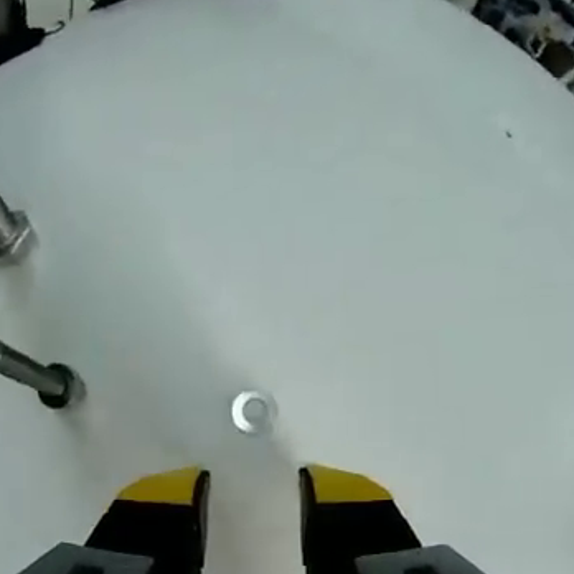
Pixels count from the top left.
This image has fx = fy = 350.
Operator: Can you estimate how wide the washer at pixel (253, 411) actually is? (in cm) Tell me briefly.
Robot: The washer at pixel (253, 411) is approximately 1.8 cm in width.
Operator: Which of the white table at pixel (380, 167) or the washer at pixel (253, 411) is the shorter distance from the camera? Use a full sentence.
Robot: Of the white table at pixel (380, 167) and the washer at pixel (253, 411), nearest the camera position is the washer.
